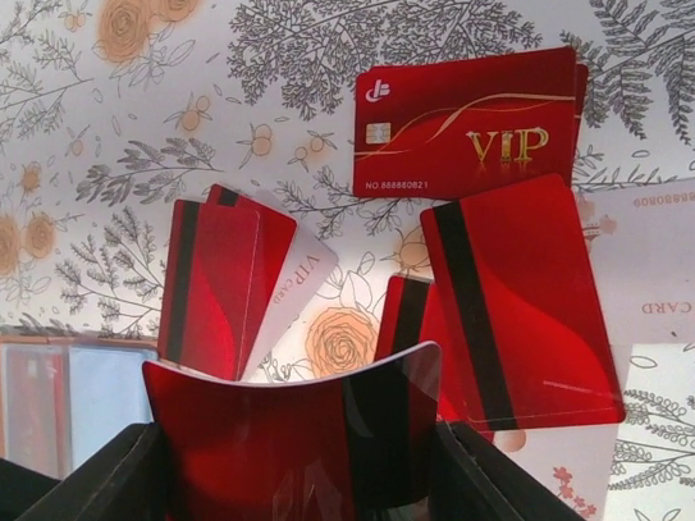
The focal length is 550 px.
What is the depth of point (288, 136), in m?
0.257
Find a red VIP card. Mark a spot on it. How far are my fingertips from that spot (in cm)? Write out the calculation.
Where the fingertips would meet: at (303, 452), depth ≈ 9.5 cm
Red VIP card: at (529, 348), depth ≈ 20.4 cm
Forward = object depth - fingertip depth = 20.4 - 9.5 = 10.9 cm
Right of the fingertips ≈ 8.6 cm
Down from the fingertips ≈ 0.0 cm
Distance = sqrt(forward^2 + right^2 + down^2) = sqrt(10.9^2 + 8.6^2 + 0.0^2) = 13.9 cm
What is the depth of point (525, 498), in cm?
6.5
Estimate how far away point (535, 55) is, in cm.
20.2
